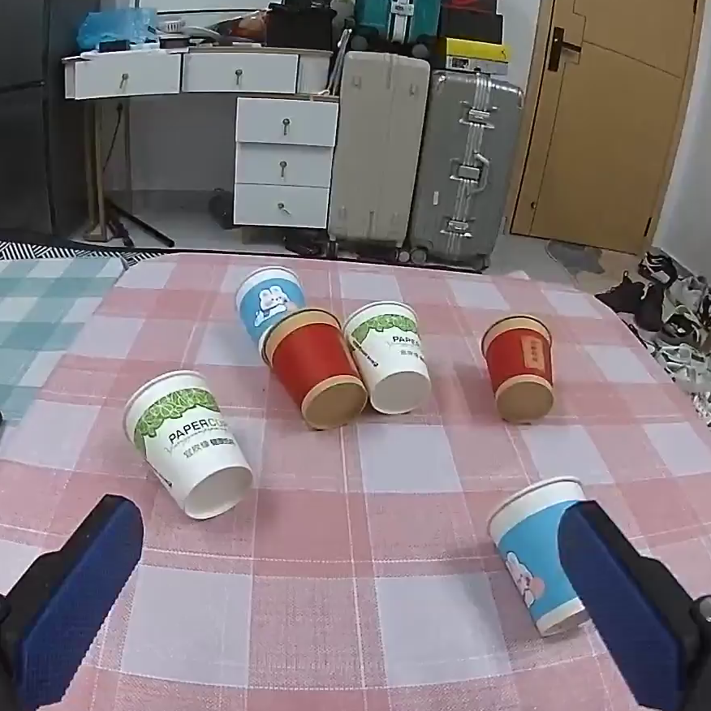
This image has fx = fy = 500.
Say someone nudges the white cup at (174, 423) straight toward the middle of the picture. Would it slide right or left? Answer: right
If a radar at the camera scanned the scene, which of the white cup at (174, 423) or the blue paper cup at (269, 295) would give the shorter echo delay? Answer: the white cup
